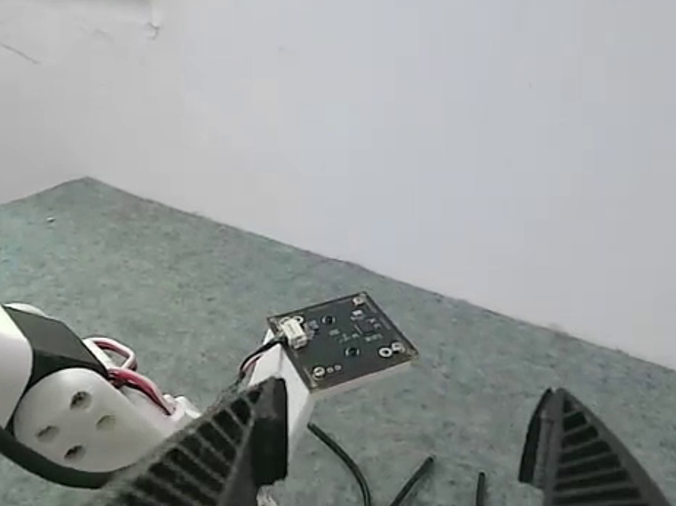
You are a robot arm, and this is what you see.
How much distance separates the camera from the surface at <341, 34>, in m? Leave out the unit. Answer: 0.540
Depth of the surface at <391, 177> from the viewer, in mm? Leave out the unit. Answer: 559
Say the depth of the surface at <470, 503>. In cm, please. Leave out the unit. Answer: 34.9
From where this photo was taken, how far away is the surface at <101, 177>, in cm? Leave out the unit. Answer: 77.9
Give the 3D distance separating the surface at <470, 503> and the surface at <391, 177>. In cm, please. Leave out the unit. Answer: 28.9
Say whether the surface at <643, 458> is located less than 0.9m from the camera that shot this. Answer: yes
